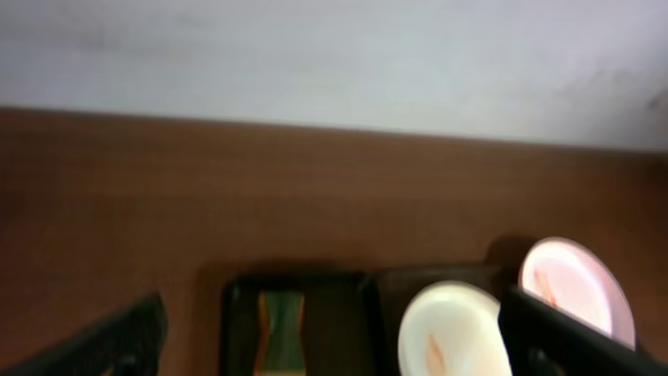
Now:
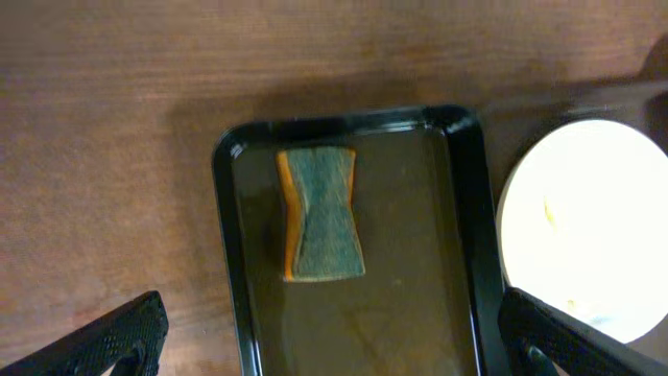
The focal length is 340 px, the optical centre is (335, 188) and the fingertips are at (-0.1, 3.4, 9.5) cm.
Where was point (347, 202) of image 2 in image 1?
[298, 328]
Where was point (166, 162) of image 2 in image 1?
[191, 299]
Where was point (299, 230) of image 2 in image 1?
[265, 343]
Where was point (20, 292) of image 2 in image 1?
out of view
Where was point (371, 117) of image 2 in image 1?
[314, 275]
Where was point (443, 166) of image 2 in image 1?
[359, 311]
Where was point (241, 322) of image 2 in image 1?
out of view
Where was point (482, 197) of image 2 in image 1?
[381, 331]
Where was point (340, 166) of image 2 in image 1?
[295, 304]
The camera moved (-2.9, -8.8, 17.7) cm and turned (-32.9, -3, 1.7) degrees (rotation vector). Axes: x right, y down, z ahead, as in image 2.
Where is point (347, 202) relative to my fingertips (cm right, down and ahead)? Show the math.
Match in image 1: (298, 328)
Lens distortion: small
Corrected for the turn = (298, 328) rotated by (32.9, 3, -1.7) degrees = (319, 125)
Shift in y = 125 - 202 = -77 px
Pixels from centre = 125 - 188 = -63 px
Depth = (focal length * move down - pixels from centre * move ahead) / shift = (340 * (-8.8) - (-63) * 17.7) / (-77) = (-2992 - (-1115.1)) / (-77) = -1876.9 / (-77) = 24.4 cm
Right of the camera = (x - centre x) * depth / focal length = (347 - 335) * 24.4 / 340 = 0.9 cm
Down from the camera = (y - centre y) * depth / focal length = (202 - 188) * 24.4 / 340 = 1.0 cm
From the fingertips = (right, down, depth) - fingertips = (0.9, 1.0, 24.4) - (-0.1, 3.4, 9.5) = (1.0, -2.4, 14.9) cm
If I closed now, would that point be between the fingertips? no
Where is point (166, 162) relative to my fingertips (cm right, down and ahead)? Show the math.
Match in image 1: (191, 299)
Lens distortion: small
Corrected for the turn = (191, 299) rotated by (32.9, 3, -1.7) degrees = (215, 102)
Shift in y = 102 - 162 = -60 px
Pixels from centre = 102 - 188 = -86 px
Depth = (focal length * move down - pixels from centre * move ahead) / shift = (340 * (-8.8) - (-86) * 17.7) / (-60) = (-2992 - (-1522.2)) / (-60) = -1469.8 / (-60) = 24.5 cm
Right of the camera = (x - centre x) * depth / focal length = (166 - 335) * 24.5 / 340 = -12.2 cm
Down from the camera = (y - centre y) * depth / focal length = (162 - 188) * 24.5 / 340 = -1.9 cm
From the fingertips = (right, down, depth) - fingertips = (-12.2, -1.9, 24.5) - (-0.1, 3.4, 9.5) = (-12.1, -5.3, 15.0) cm
If I closed now, would that point be between the fingertips? no
